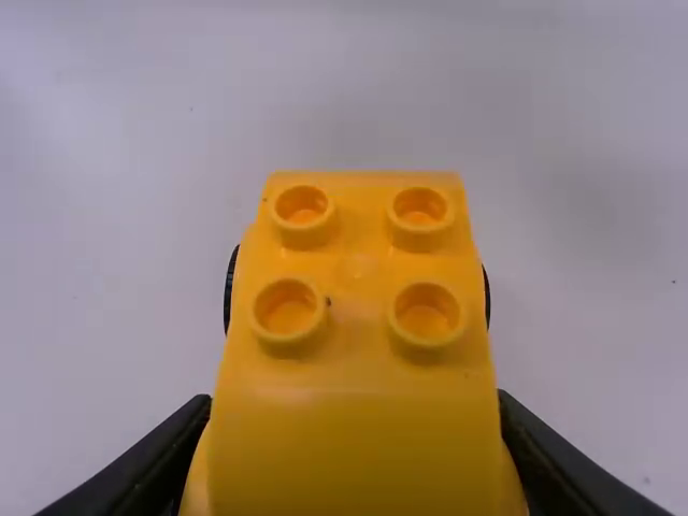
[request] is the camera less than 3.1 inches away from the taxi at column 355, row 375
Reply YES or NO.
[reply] YES
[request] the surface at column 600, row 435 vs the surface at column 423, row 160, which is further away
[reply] Looks like the surface at column 423, row 160.
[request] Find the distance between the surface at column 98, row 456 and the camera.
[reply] 3.8 inches or so.
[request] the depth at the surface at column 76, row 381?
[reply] Roughly 4.2 inches.
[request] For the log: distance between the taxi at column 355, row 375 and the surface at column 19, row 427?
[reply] They're about 3.7 inches apart.
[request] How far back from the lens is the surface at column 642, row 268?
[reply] I'd estimate 5.4 inches.
